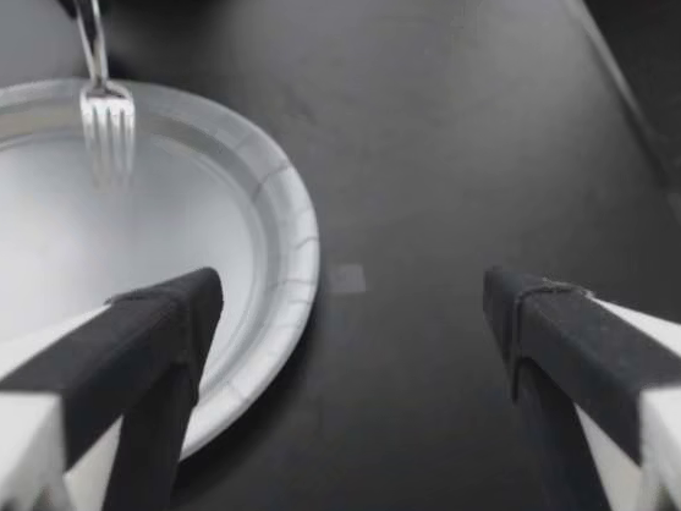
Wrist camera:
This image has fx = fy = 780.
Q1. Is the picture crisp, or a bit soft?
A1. A bit soft and blurry

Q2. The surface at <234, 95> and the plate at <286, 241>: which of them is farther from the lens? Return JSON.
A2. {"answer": "surface at <234, 95>"}

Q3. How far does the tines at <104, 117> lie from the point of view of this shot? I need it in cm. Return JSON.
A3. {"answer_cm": 42.7}

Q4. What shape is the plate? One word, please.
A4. Round

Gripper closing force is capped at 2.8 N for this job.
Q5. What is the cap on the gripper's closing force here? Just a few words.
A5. 2.8 N

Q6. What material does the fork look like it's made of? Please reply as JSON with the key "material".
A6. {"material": "shiny metal"}

